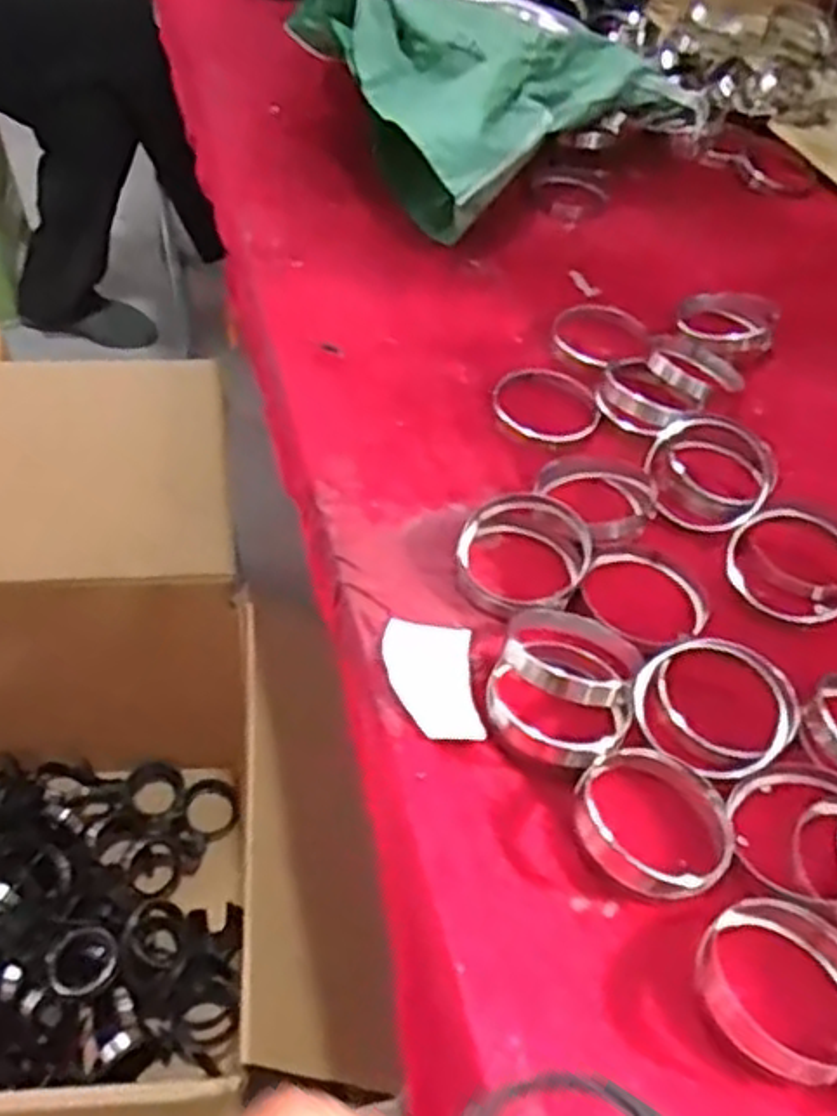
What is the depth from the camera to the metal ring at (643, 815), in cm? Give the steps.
Opposite edges: (573, 825), (732, 825)
Physical size across the view ≈ 7.5 cm
Size in the image = 732 - 573 = 159 px
Focal length ≈ 980 px
Distance from the camera = focal length * physical size / size in the image = 980 * 7.5 / 159 = 46.2 cm
